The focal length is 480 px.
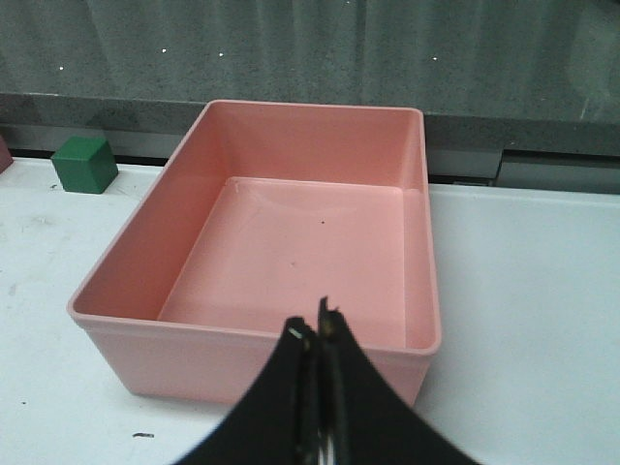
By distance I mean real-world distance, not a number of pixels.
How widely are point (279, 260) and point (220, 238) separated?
2.88 inches

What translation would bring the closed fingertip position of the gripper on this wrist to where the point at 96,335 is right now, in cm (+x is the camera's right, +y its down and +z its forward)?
(-14.3, 4.4, 20.3)

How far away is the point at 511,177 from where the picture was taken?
58.1cm

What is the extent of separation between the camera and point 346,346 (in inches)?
3.74

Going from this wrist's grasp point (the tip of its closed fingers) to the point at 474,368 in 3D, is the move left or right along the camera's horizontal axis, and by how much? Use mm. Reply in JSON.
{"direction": "right", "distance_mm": 133}

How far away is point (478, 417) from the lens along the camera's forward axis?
358 millimetres

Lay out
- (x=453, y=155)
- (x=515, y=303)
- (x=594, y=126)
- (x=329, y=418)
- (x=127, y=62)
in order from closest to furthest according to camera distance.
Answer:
(x=329, y=418) < (x=515, y=303) < (x=594, y=126) < (x=453, y=155) < (x=127, y=62)

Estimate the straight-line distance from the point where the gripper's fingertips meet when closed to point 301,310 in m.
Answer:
0.324

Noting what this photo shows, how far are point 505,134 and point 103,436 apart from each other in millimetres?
482

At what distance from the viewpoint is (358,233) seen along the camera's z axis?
515 millimetres

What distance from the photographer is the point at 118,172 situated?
61.5 cm

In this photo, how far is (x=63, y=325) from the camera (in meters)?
0.434

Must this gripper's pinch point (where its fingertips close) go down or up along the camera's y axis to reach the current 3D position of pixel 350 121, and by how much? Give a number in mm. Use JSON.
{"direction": "up", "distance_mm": 143}

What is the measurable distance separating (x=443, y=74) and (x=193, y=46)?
0.356 meters

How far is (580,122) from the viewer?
50.9 cm

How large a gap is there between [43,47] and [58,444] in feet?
1.903

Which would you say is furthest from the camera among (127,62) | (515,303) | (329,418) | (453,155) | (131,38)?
(131,38)

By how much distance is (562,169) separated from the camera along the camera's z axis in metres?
0.564

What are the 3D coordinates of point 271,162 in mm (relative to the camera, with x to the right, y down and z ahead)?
(-43, -72, 581)

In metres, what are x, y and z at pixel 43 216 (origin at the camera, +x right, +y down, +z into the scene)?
(-0.304, -0.006, 0.555)

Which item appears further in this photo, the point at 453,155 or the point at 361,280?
the point at 453,155

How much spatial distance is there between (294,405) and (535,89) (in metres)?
0.590

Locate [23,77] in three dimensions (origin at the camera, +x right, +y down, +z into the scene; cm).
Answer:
(-36.6, -18.5, 62.3)

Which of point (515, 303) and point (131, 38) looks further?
point (131, 38)

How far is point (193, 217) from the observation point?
1.639ft

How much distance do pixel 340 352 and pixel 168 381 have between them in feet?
0.967
